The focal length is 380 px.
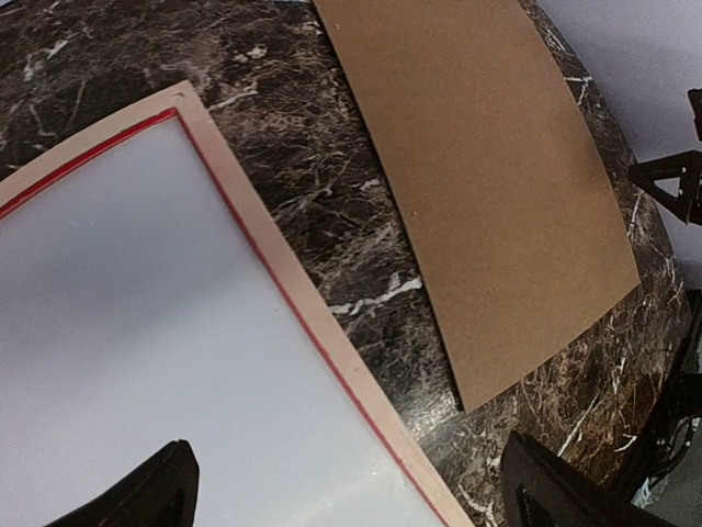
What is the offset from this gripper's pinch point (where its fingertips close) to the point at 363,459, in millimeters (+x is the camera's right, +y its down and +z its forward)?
(12, 68, 123)

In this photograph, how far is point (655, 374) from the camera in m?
0.35

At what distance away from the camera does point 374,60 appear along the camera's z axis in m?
0.27

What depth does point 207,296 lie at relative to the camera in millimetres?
205

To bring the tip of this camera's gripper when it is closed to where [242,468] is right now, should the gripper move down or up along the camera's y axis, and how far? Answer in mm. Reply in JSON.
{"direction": "down", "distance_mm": 64}

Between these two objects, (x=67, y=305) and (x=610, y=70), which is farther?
(x=610, y=70)

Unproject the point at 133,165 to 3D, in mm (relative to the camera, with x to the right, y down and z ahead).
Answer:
(-124, -59, 196)

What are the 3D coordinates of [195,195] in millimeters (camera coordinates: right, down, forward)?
(-85, -40, 207)

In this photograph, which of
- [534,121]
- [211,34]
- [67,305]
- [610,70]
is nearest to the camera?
[67,305]

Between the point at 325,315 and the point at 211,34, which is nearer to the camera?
the point at 325,315

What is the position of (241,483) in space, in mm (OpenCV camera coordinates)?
(-59, 128, 191)

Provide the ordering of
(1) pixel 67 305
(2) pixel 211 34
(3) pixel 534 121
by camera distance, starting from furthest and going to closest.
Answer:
1. (3) pixel 534 121
2. (2) pixel 211 34
3. (1) pixel 67 305

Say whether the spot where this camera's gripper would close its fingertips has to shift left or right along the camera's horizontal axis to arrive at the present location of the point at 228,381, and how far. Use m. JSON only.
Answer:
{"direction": "left", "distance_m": 0.067}

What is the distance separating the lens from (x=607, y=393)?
308mm

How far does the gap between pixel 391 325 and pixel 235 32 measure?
0.796ft

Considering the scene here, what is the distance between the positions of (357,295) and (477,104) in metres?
0.21

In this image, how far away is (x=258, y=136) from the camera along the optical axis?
233 millimetres

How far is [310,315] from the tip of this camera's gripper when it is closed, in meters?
0.12

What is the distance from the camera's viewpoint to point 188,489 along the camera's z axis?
0.09m

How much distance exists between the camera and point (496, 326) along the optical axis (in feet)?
0.87

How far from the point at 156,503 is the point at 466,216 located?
264 mm

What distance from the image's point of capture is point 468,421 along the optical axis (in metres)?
0.25

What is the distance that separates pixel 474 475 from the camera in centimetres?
24.2

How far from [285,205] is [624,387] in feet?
1.31

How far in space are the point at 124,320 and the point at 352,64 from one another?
241 mm

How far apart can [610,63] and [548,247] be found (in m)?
0.39
